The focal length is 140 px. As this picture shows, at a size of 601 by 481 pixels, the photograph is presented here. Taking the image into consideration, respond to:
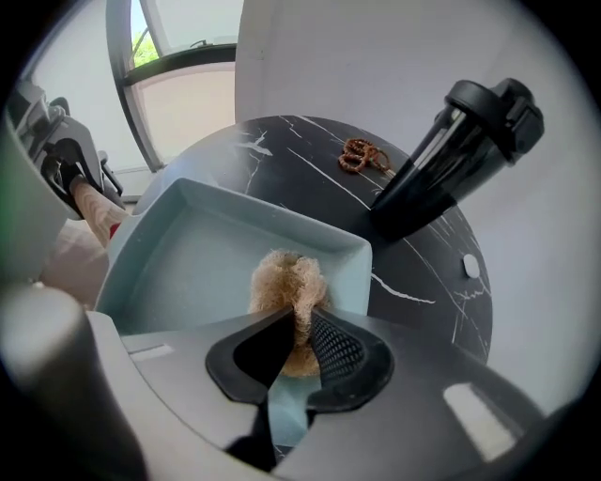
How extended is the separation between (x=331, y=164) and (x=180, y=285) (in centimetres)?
26.7

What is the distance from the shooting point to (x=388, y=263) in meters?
0.16

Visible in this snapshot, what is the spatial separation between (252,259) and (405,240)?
0.21 metres

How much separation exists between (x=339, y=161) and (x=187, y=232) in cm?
25.8

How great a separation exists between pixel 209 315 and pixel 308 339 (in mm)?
83

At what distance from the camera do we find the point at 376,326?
0.07 metres

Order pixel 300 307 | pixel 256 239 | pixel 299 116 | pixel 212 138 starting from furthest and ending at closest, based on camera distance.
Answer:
pixel 299 116, pixel 212 138, pixel 256 239, pixel 300 307

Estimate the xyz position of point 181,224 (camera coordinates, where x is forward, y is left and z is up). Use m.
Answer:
(0.122, 0.124, 0.014)

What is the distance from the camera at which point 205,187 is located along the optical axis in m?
0.11

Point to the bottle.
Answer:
[452,155]

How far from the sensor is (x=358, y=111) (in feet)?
1.54

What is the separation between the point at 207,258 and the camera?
0.12m

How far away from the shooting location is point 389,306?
0.443 feet

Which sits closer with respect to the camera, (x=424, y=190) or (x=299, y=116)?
(x=424, y=190)

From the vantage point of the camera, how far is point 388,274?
15.3cm

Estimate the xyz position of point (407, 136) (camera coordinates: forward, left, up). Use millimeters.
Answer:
(503, -509, 485)

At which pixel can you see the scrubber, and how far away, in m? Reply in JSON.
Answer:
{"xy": [285, 278], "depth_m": 0.113}

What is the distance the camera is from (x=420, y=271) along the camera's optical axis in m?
0.17

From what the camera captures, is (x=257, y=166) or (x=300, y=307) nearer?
(x=300, y=307)
